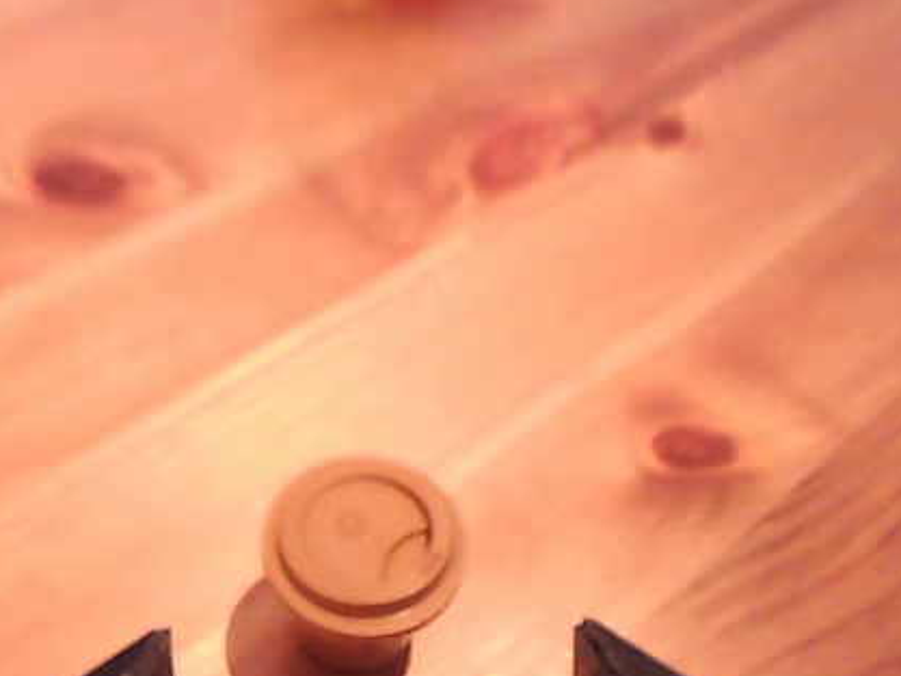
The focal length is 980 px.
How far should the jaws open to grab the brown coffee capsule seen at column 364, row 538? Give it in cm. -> Close to 2.9 cm.
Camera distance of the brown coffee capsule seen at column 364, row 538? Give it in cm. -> 14.5 cm, roughly.
